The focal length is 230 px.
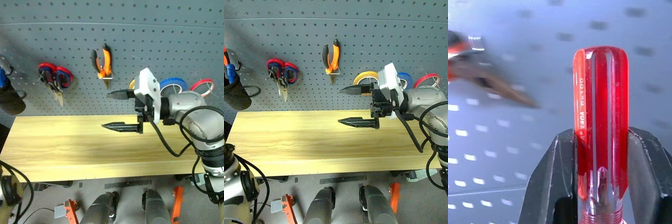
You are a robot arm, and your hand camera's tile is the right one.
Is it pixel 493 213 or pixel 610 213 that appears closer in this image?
pixel 610 213

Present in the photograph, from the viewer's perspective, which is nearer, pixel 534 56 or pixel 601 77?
pixel 601 77

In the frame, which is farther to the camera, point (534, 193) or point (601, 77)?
point (601, 77)

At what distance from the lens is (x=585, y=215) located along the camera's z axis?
4.02 inches

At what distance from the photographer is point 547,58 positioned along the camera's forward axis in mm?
166

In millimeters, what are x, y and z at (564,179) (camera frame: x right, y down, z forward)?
(1, 20, 67)

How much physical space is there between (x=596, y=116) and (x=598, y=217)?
0.05 metres

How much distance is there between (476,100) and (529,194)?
0.14 meters

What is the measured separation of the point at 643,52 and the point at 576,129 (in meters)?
0.08

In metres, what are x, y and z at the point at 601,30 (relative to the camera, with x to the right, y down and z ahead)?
(0.027, -0.054, 0.150)

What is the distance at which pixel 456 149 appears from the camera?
213 mm

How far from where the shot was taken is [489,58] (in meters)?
0.18

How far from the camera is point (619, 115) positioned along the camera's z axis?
93 millimetres

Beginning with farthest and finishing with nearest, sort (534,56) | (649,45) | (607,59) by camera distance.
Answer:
(534,56) → (649,45) → (607,59)

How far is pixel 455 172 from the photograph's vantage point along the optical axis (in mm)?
221

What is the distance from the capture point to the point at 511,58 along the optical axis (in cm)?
17.3

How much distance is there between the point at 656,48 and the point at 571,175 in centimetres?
11.1

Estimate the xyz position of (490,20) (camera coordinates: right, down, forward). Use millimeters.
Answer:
(-50, -67, 171)

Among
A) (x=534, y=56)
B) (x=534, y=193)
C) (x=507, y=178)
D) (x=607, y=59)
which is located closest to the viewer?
(x=534, y=193)

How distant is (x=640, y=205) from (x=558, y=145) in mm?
34

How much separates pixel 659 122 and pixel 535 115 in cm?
9.1

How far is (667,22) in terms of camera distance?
0.14 metres

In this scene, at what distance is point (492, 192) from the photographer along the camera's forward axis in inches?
8.46
